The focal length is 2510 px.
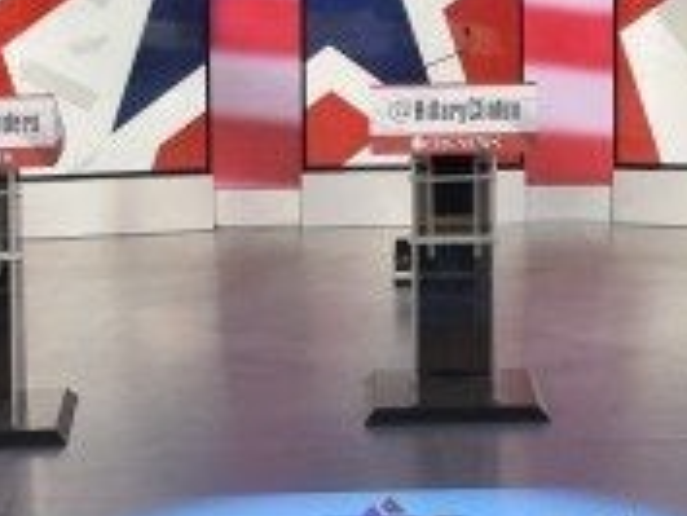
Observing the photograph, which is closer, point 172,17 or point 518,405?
point 518,405

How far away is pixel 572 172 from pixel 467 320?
4.52 metres

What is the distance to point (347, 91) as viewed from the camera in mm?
12222

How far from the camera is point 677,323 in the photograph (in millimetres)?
9380

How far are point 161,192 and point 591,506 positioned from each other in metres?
5.89

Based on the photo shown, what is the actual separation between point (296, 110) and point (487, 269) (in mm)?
4508

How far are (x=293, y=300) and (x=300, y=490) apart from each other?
10.8 feet

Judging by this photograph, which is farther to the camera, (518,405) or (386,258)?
(386,258)

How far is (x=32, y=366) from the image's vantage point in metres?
8.71

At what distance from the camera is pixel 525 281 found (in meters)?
10.5

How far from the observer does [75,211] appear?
12112 millimetres

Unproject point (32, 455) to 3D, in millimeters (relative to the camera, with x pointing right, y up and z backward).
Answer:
(-898, -572, -7325)

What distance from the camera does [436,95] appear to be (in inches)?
297

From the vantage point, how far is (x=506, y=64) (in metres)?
12.2

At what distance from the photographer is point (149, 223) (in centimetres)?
1219

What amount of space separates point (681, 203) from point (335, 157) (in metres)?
1.70

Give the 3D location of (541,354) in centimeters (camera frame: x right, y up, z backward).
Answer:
(69, -34, -877)

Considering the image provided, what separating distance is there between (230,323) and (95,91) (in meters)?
2.75

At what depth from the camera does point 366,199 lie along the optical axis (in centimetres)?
1231

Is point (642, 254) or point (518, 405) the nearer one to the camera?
point (518, 405)

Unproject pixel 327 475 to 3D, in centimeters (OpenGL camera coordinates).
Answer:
(-4, -60, -699)
